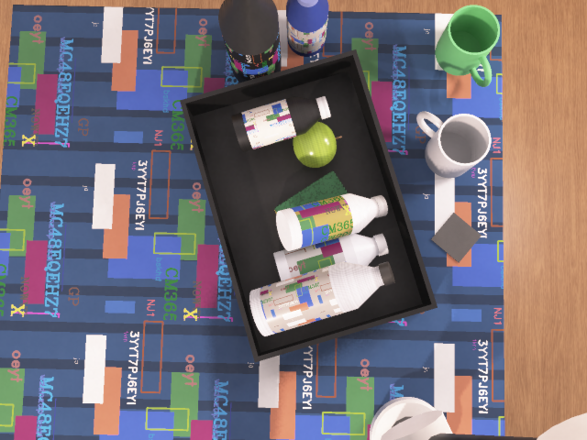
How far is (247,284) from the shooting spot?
1.066 metres

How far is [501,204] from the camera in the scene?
1080 millimetres

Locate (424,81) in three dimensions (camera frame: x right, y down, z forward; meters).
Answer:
(0.198, -0.211, 1.101)

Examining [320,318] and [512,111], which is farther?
[512,111]

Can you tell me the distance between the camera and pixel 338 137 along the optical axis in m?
1.054

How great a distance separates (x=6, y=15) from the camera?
1933 mm

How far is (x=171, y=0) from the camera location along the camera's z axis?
193.6 centimetres

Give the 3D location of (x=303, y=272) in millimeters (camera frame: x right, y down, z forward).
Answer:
(13, 73, 999)

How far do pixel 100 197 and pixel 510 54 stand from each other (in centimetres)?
126.3

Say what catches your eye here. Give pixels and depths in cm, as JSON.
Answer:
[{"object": "tile", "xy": [456, 237], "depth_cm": 107.3}]

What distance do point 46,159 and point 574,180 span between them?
1.352m

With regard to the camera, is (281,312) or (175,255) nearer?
(281,312)

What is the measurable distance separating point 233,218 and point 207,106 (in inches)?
6.66

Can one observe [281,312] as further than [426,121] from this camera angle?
No

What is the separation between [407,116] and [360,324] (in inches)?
12.79

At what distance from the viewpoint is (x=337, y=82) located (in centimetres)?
109.9

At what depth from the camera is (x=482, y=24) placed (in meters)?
1.054

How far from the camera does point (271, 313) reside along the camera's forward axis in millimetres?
949
